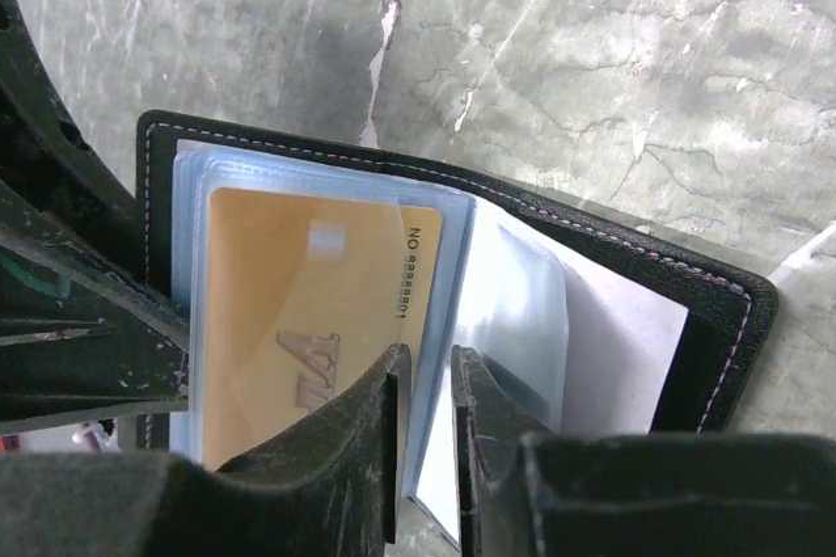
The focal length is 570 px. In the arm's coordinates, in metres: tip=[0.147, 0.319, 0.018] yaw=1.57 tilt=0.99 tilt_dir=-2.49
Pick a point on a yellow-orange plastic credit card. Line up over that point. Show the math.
Yellow-orange plastic credit card: pixel (292, 292)
Where the gripper would land: (435, 359)
Offset right in the image: about -0.014 m
Offset up in the image: about 0.020 m
Image right, in the arm's axes = (cos(yaw), sin(yaw)) = (cos(1.57), sin(1.57)) = (0.001, 1.000)
Image up, in the arm's axes = (-sin(yaw), cos(yaw)) = (-1.000, 0.001)
Move = offset right * image right + offset up * image up = -0.014 * (0.001, 1.000) + 0.020 * (-1.000, 0.001) = (-0.020, -0.014) m
Target = tip + move = (0.147, 0.319) + (-0.020, -0.014) = (0.127, 0.305) m
Distance to move = sqrt((-0.020)^2 + (-0.014)^2) = 0.024 m
Lined up before moving (within 0.02 m)? 0.024 >= 0.02, so no
